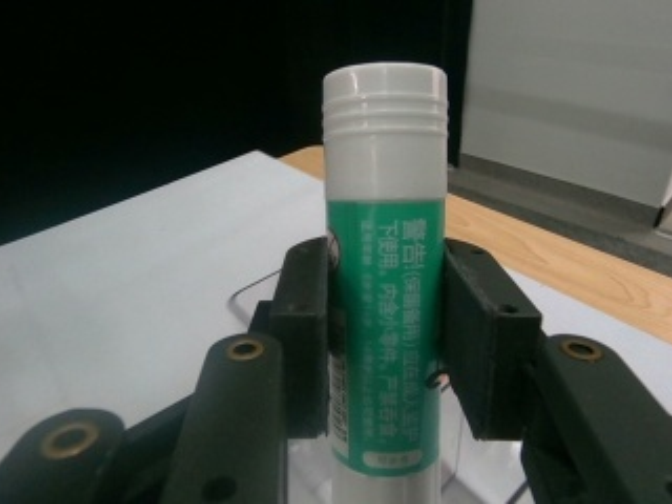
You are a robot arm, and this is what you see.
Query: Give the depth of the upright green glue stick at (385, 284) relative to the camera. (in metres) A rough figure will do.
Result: 0.09 metres
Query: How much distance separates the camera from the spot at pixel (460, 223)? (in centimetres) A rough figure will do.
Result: 45 centimetres
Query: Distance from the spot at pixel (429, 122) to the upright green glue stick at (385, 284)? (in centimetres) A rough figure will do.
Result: 3 centimetres
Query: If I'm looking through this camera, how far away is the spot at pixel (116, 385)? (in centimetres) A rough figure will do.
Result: 29 centimetres
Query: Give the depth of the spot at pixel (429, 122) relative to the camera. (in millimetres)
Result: 88 millimetres
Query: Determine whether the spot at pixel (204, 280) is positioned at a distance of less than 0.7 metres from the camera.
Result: yes
